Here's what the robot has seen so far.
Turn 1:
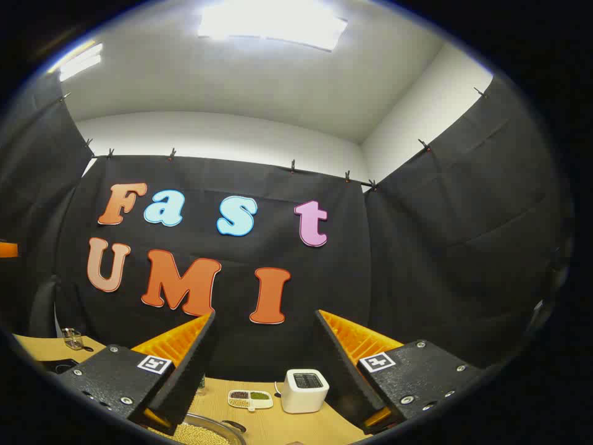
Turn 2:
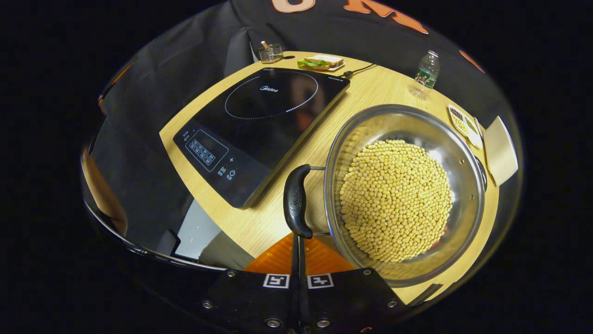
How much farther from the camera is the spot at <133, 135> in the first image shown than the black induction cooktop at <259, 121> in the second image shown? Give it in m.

1.15 m

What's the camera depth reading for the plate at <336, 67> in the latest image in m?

~0.37 m

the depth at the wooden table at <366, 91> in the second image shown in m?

~0.31 m

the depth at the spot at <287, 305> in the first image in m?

~0.87 m

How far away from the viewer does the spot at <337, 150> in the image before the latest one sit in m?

~2.64 m

